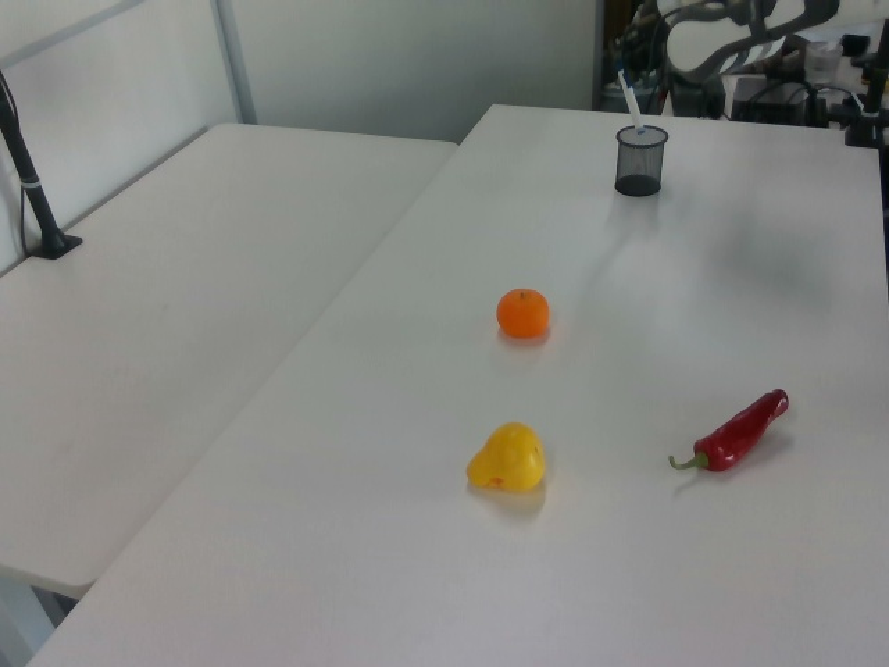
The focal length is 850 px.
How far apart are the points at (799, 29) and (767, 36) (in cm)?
3.8
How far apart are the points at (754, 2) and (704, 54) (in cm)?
9.4
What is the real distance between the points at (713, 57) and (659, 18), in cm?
20.1
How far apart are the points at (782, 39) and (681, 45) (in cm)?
15.8
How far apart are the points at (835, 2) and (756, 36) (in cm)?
10.3
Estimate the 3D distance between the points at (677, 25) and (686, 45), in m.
0.033
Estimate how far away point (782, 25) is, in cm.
103.9
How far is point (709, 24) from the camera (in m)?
1.113
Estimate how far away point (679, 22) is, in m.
1.148
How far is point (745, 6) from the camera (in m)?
1.067
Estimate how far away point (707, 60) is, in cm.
113.5
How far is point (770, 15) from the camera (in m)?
1.045
